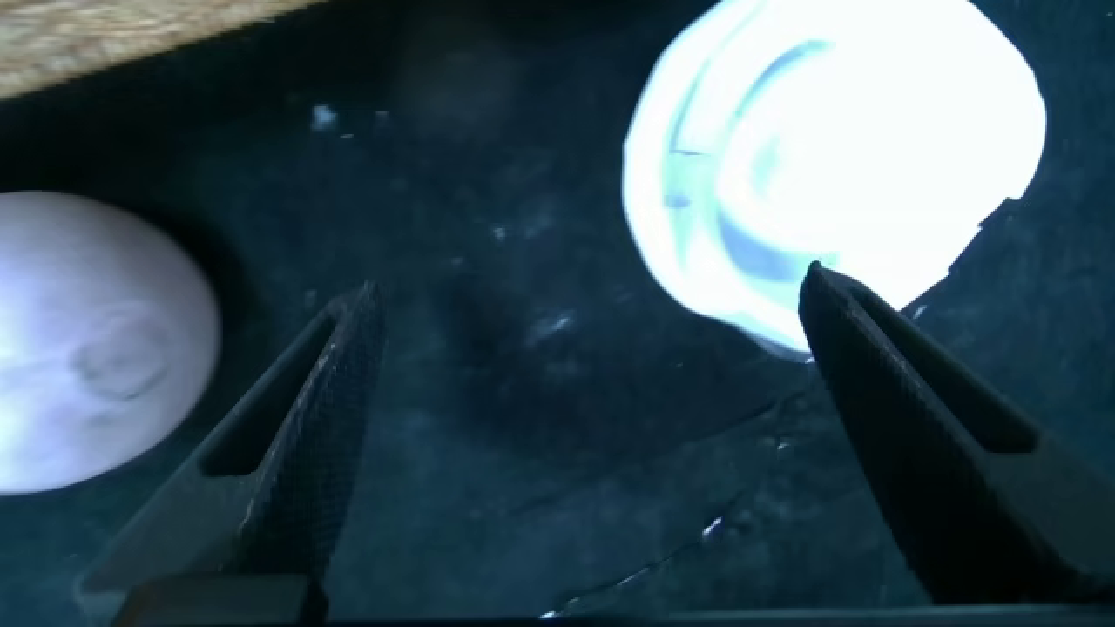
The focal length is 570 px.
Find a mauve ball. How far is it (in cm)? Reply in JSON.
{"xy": [110, 319], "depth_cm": 11.9}
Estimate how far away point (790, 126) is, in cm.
16.4
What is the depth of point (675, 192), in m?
0.167
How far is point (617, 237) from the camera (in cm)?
17.5
